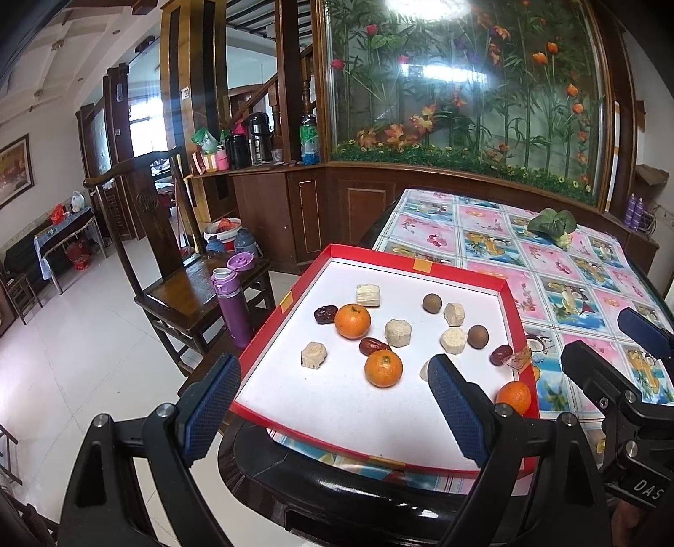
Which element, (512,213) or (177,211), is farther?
(177,211)

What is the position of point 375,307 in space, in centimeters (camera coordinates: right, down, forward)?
(4.7, 2.6, 29.6)

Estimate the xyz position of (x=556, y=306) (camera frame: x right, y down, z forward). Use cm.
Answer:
(34.4, 3.3, 29.1)

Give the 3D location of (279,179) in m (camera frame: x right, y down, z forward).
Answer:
(-0.319, -0.614, 1.401)

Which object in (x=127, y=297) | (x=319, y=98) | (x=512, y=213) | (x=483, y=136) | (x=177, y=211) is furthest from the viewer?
(x=177, y=211)

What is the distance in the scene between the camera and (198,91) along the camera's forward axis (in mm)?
1337

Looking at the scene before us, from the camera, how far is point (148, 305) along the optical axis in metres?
0.754

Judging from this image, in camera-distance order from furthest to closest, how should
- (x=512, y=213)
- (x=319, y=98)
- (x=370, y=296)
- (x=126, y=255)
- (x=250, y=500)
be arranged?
(x=319, y=98), (x=126, y=255), (x=512, y=213), (x=370, y=296), (x=250, y=500)

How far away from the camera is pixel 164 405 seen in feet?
0.219

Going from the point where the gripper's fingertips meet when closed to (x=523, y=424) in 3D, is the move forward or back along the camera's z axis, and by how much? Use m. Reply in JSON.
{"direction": "back", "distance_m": 0.074}

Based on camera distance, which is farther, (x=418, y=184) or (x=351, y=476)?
(x=418, y=184)

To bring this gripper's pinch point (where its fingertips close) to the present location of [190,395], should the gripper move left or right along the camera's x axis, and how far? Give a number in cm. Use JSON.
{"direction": "left", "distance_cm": 4.9}

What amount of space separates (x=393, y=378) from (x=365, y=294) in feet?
0.351

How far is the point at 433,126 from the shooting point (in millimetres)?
1155

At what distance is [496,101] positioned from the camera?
939 millimetres

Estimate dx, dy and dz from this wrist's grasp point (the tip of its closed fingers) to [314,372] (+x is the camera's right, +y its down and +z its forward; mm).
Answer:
(-17, 44, 93)

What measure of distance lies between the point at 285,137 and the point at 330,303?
146.3cm

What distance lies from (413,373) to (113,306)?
2.299 metres

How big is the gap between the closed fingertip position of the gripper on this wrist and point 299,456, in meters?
0.105

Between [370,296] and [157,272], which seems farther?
[157,272]

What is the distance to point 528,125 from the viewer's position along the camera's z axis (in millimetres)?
936

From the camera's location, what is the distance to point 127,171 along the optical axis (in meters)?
0.643

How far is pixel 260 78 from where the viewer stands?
10.617 ft

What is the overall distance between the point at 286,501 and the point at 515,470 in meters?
0.171

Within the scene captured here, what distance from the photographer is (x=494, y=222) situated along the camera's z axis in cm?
55.1

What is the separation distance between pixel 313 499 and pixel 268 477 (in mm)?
38

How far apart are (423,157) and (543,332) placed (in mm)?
1293
